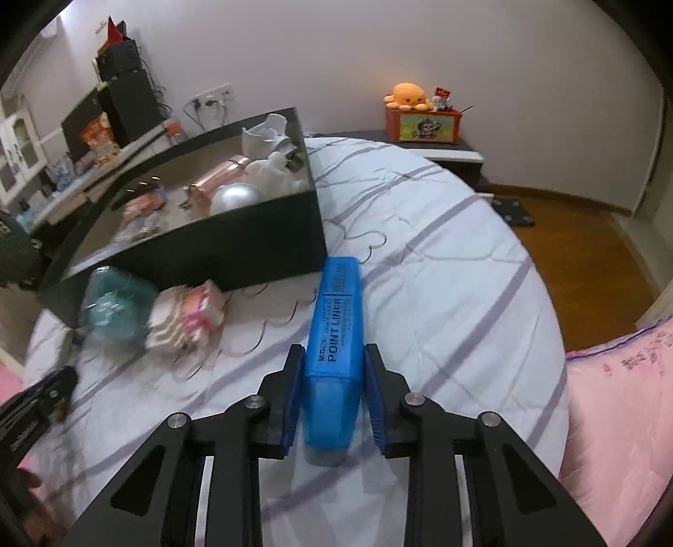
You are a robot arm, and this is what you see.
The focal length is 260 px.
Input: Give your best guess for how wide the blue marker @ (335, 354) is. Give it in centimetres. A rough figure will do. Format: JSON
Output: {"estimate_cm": 2}
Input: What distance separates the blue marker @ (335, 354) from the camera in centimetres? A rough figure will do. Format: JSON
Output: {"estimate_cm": 10}
